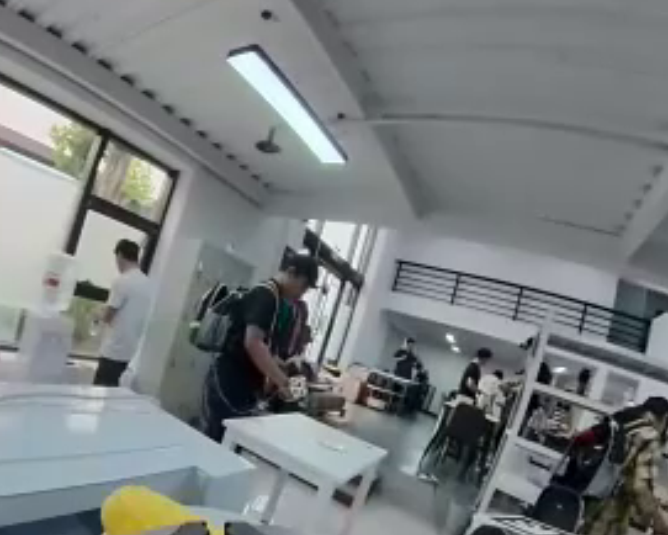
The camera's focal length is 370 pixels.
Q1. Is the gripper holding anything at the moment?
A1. I can't tell for sure; there is a yellow object at the bottom edge of the view, but no clear grip on it is visible.

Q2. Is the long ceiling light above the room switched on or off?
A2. Switched on

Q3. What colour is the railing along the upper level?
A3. Black

Q4. How far apart are the spot at x=8, y=274 and the spot at x=149, y=514 in real space, point to point (m)? Return JSON.
A4. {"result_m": 3.38}

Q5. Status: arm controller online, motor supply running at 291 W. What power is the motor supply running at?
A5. 291 W

Q6. Depth of the spot at x=8, y=274 from the viewer (m)? Return JSON.
A6. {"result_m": 2.36}

Q7. Which is closer: the spot at x=1, y=445, the spot at x=149, y=514? Return JSON.
A7. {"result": "spot at x=149, y=514"}

Q8. What depth would a depth sensor at the camera report for the spot at x=13, y=114 (m)? Return JSON.
A8. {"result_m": 2.29}

